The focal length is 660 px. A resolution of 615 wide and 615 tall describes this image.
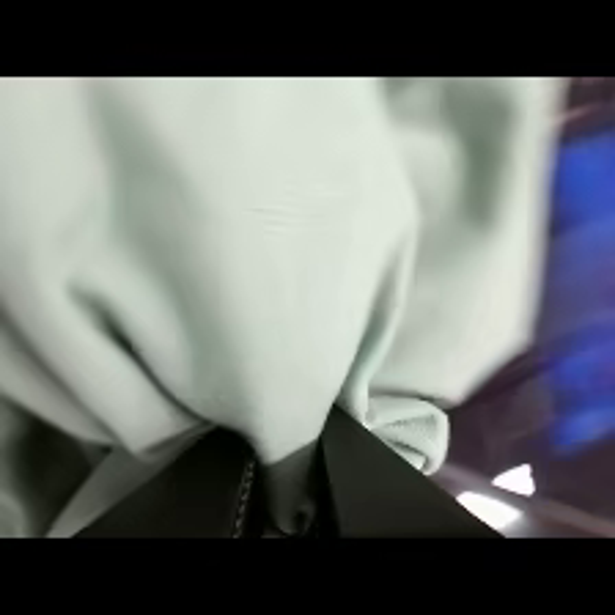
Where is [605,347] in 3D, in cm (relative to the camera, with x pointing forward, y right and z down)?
(31.2, 15.1, 1.4)

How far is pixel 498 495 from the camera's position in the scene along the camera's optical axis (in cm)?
31.4

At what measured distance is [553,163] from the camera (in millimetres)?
272

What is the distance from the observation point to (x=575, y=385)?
1.026 feet

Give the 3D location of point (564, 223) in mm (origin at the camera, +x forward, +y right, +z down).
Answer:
(284, 120, -41)

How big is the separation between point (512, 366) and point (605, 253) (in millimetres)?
66

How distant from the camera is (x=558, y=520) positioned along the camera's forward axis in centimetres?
33.4

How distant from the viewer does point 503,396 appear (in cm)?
30.1

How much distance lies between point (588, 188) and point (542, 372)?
3.32 inches

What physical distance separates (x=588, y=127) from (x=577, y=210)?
0.034 meters

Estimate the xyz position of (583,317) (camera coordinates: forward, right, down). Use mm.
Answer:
(302, 136, 0)

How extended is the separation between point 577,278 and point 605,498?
125mm

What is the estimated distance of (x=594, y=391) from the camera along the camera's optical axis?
318 mm

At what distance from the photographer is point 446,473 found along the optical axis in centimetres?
30.1

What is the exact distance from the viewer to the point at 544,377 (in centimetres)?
30.5

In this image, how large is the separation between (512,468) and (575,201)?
4.97 inches

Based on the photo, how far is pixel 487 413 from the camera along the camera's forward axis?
300 mm
